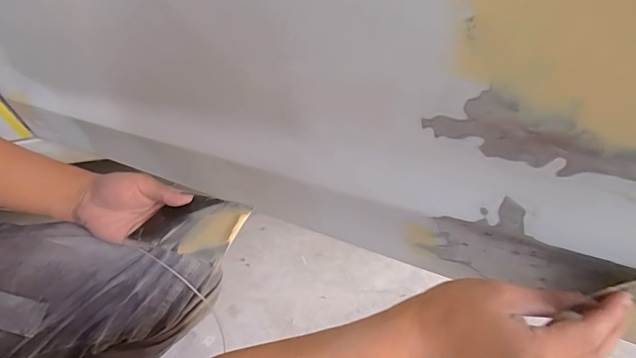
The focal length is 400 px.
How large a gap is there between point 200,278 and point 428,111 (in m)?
0.313

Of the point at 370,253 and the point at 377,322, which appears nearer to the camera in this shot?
the point at 377,322

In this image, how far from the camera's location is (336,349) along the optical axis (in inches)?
11.85

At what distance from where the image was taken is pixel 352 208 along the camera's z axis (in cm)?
41.0

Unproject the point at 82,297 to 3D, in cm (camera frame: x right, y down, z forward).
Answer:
(-23.6, 11.9, 40.1)

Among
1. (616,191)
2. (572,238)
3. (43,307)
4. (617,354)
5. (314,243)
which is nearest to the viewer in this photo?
(616,191)

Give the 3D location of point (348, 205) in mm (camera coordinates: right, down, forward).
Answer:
(32, 27, 411)

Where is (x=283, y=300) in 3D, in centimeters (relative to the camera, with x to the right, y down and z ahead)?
(-6.4, 22.3, 73.4)

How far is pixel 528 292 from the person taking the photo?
29.5 centimetres

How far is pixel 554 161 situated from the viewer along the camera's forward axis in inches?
11.25

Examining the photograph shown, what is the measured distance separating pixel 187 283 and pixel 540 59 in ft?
1.308

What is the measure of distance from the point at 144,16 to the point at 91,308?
371mm

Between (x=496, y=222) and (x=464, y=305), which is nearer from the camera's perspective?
(x=464, y=305)

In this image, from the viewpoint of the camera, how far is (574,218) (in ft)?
0.982

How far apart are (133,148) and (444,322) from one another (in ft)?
1.611

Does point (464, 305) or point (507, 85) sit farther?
point (464, 305)

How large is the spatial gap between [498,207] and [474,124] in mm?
77

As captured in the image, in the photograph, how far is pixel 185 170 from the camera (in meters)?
0.539

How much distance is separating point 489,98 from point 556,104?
4.0cm

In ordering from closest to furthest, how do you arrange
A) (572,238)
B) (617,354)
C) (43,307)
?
(572,238), (43,307), (617,354)

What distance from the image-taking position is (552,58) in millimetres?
243

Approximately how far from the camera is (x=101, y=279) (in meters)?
0.415

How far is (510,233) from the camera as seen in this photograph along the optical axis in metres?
0.330
